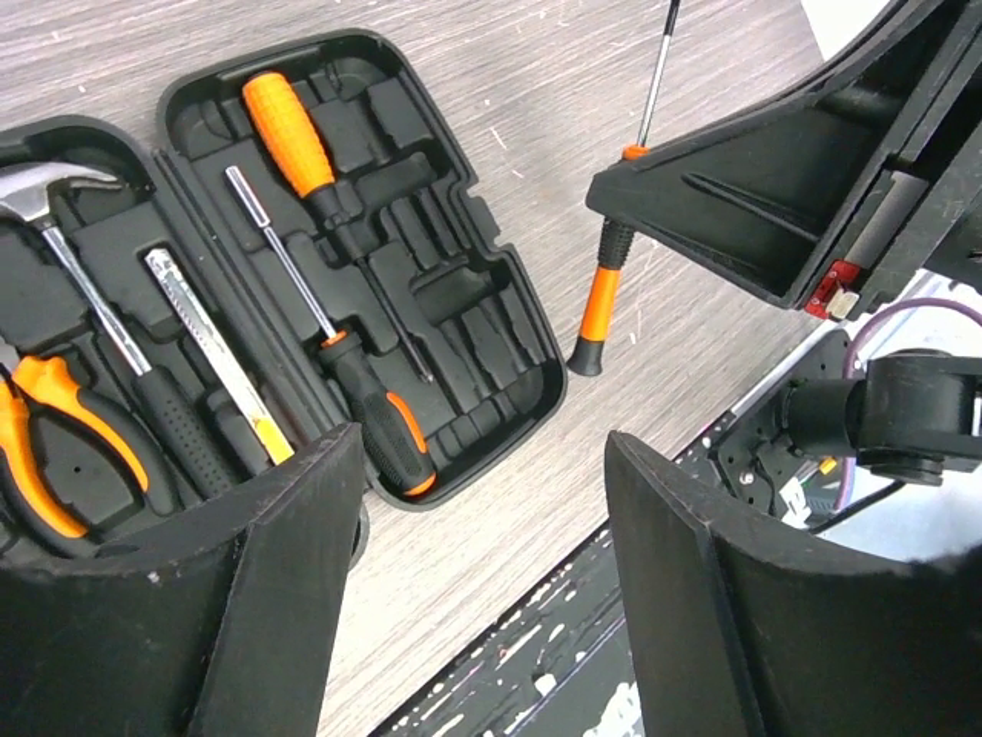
(1) A sideways reach starts at the hammer located at (x=28, y=185) and ends at the orange-handled screwdriver located at (x=616, y=234). Which image direction is that, right or left?
Solution: Right.
(2) If the photo were read like a map with north at the top, which of the pliers located at (x=46, y=380) or the orange-handled screwdriver located at (x=616, y=234) would be further south?
Solution: The pliers.
(3) Going to the pliers located at (x=46, y=380) after the orange-handled screwdriver located at (x=616, y=234), would the gripper head right or left?
Solution: Left.
(4) If the gripper moved sideways into the pliers located at (x=46, y=380), which side of the gripper, right or left, would trail behind the contact, as the camera sees it?
Solution: Right.
(5) Does the hammer located at (x=28, y=185) appear somewhere other than right of the photo's centre?
Solution: Yes.
